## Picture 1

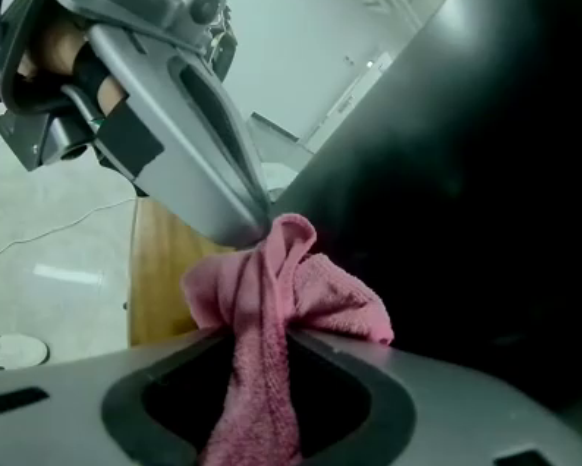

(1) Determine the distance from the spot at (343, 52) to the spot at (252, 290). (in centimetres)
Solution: 377.9cm.
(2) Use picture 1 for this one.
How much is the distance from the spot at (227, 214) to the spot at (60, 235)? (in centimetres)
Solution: 124.8cm.
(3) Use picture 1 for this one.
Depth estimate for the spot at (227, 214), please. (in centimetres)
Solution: 10.2cm.
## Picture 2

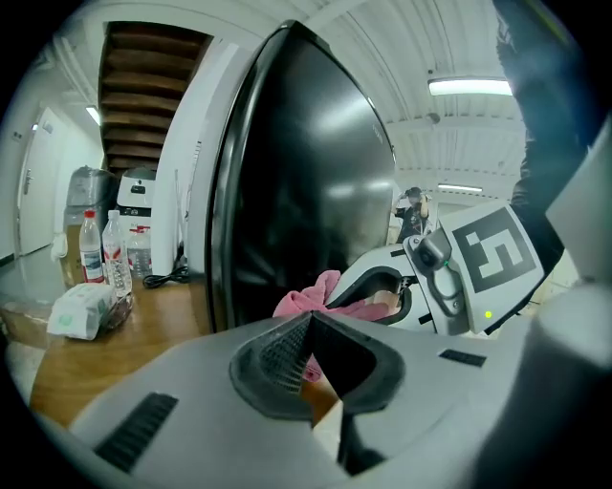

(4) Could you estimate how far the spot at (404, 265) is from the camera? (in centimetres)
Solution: 12.4cm.
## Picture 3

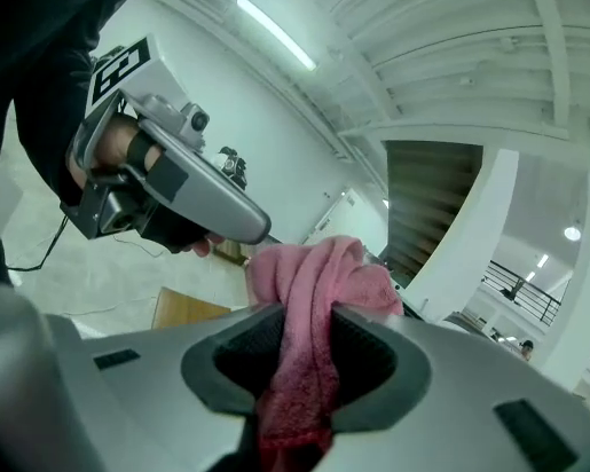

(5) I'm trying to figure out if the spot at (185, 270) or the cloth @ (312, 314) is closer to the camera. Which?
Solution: The cloth @ (312, 314).
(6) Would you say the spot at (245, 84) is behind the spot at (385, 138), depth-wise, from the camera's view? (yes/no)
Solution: Yes.
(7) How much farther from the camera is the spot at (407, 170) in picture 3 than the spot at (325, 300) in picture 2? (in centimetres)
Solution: 193.9cm.
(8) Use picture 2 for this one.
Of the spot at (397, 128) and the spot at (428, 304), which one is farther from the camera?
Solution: The spot at (397, 128).
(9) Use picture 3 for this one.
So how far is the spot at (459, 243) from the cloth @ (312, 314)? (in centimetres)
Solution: 147.2cm.
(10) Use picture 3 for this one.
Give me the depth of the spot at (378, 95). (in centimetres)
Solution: 149.2cm.
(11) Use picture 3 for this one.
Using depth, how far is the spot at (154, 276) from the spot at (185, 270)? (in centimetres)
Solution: 39.4cm.
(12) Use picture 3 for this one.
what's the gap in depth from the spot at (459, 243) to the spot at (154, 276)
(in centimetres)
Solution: 43.8cm.
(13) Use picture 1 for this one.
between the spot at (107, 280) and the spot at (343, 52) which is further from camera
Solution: The spot at (343, 52).
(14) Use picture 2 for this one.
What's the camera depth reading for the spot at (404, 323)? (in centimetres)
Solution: 9.9cm.
